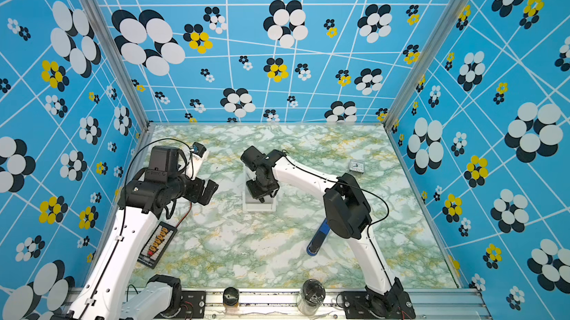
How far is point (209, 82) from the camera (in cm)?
109.7
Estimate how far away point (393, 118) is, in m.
1.194
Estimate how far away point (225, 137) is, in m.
1.178
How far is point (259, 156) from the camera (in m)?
0.796
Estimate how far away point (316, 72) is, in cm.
106.1
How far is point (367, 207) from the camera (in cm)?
59.8
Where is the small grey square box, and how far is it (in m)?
(357, 165), 1.041 m
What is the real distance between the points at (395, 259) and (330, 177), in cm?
47.4
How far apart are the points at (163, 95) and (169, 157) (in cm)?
66.9
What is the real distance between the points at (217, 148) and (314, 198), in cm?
46.5
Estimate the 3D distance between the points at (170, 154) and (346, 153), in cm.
80.9
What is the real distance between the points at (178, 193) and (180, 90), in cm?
64.7
